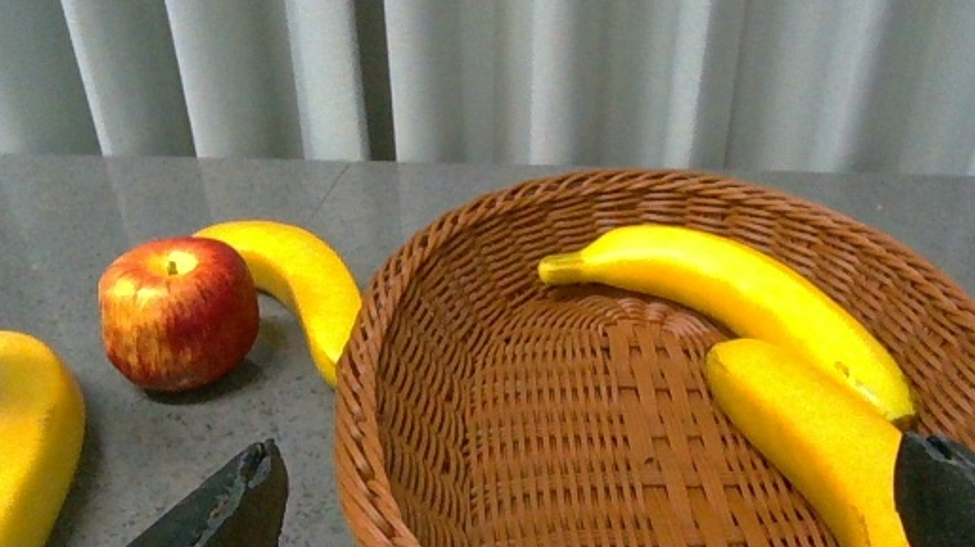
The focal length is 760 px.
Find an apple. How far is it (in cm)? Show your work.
Position in the image: (178, 296)
Edge pixels: (178, 237), (178, 390)
Apparent size = 390 - 237 = 153 px
Actual size ≈ 7.4 cm
Depth = focal length × actual size / apparent size = 760 × 7.4 / 153 = 36.8 cm
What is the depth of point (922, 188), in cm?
59.4
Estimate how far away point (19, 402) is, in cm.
29.4
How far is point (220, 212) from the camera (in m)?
0.55
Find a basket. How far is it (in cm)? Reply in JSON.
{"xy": [557, 506], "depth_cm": 28.8}
